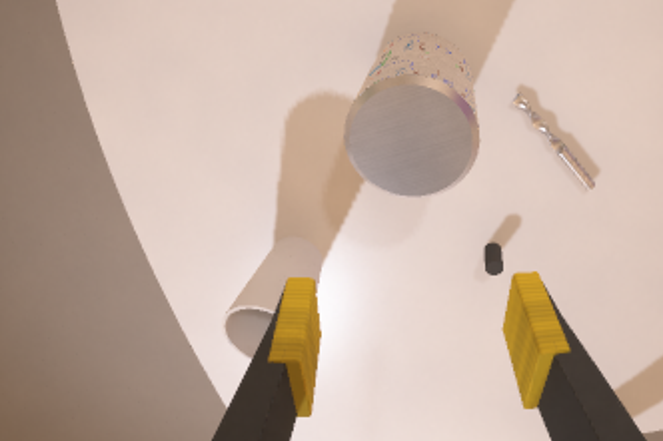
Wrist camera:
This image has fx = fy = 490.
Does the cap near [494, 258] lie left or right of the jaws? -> Right.
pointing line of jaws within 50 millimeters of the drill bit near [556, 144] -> No.
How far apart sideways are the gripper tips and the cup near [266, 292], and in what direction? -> 97 millimeters to the left.
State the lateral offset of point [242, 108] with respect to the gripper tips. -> 122 millimeters to the left.
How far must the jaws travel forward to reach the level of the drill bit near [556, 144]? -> ~209 millimeters.
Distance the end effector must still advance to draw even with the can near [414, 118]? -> ~119 millimeters.
